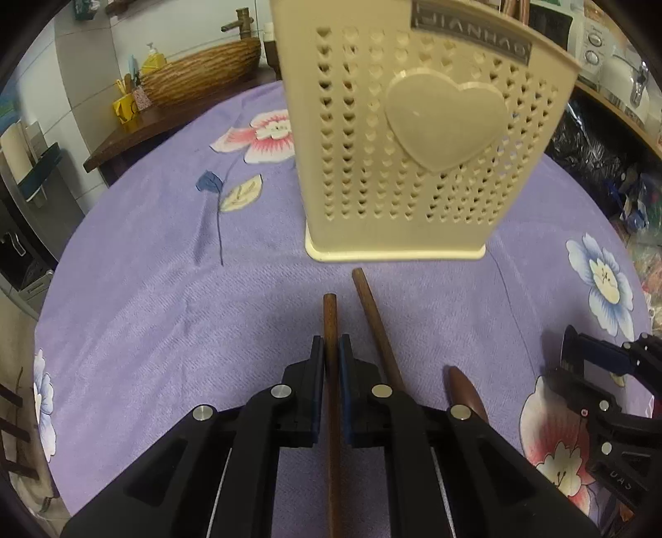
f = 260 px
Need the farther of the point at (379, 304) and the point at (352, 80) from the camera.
point at (379, 304)
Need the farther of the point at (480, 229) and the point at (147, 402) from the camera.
point at (480, 229)
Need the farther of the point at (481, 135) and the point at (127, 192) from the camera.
point at (127, 192)
